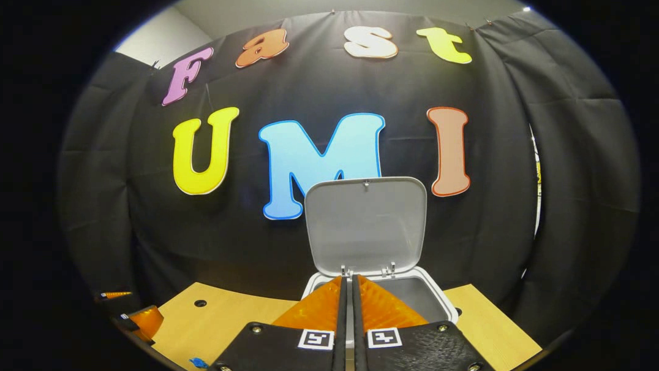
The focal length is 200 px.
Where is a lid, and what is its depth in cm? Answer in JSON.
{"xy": [363, 212], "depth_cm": 29.8}
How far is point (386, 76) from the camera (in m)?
0.482
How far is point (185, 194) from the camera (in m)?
0.484
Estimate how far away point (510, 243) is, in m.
0.523
